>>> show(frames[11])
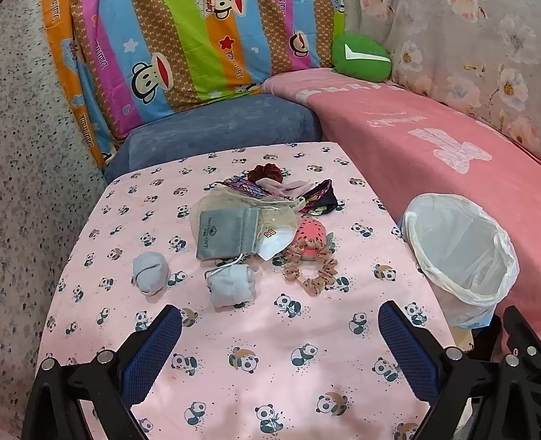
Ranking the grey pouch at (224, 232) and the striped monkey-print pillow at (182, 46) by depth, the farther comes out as the striped monkey-print pillow.
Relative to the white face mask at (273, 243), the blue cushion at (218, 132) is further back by 17.4 inches.
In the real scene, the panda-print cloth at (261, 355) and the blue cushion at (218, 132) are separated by 28.4 inches, point to point.
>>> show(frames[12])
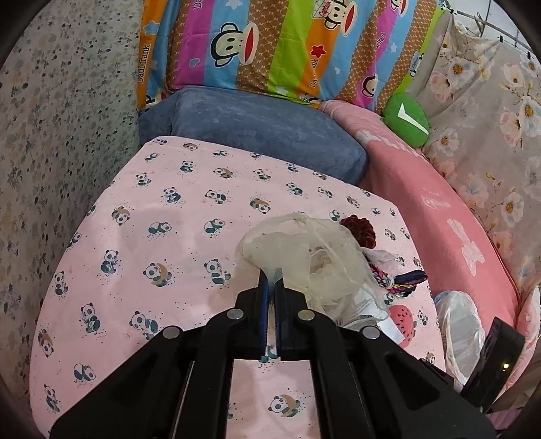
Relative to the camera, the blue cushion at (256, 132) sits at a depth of 21.9 inches.
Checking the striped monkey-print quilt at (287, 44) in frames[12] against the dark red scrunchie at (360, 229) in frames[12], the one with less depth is the dark red scrunchie.
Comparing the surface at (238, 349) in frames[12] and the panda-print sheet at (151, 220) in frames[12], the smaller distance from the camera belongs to the surface at (238, 349) in frames[12].
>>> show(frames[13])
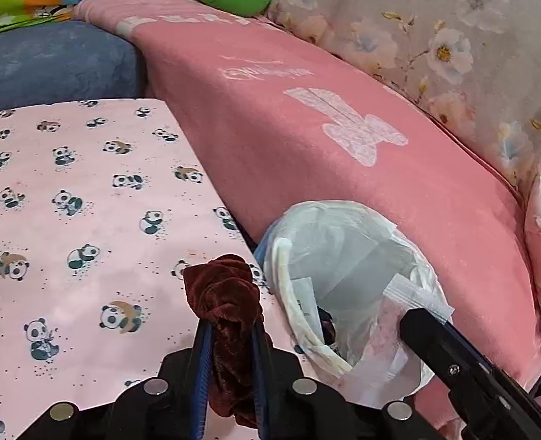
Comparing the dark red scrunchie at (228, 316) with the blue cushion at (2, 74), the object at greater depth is the blue cushion.
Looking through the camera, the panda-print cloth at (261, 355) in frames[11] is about 10.0 inches away.
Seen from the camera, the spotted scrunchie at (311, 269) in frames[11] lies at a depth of 13.3 inches.
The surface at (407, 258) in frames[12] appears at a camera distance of 15.3 inches.
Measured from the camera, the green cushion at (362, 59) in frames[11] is 41.6 inches away.
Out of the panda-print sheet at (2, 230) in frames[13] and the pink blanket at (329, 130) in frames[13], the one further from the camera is the pink blanket.
